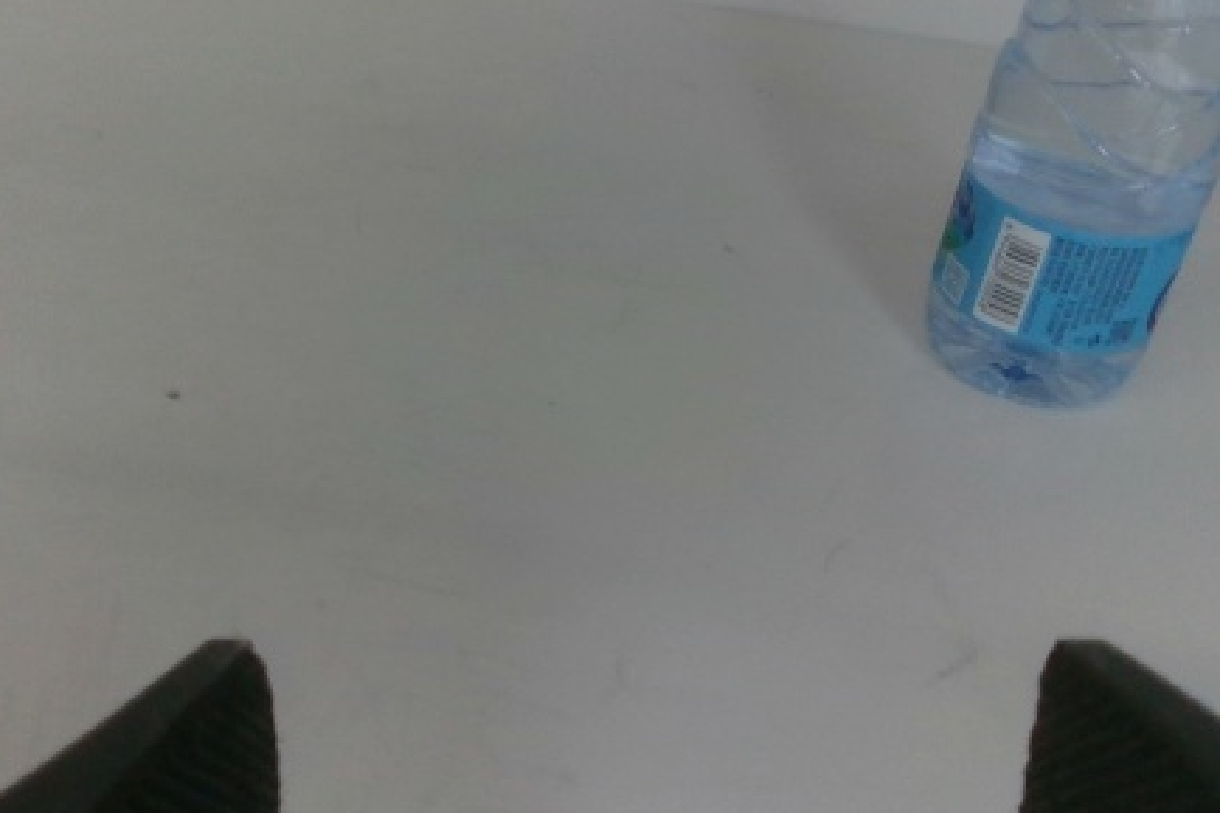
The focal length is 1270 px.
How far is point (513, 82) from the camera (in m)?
0.517
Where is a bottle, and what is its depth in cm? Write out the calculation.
Pixel: (1108, 113)
Edges: (986, 92), (1218, 169)
Size in the image = sqrt((1218 - 986)**2 + (169 - 92)**2) = 244 px
True size ~ 6.2 cm
Distance = focal length * true size / size in the image = 1270 * 6.2 / 244 = 32.3 cm
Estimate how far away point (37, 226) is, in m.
0.405
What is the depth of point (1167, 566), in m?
0.331
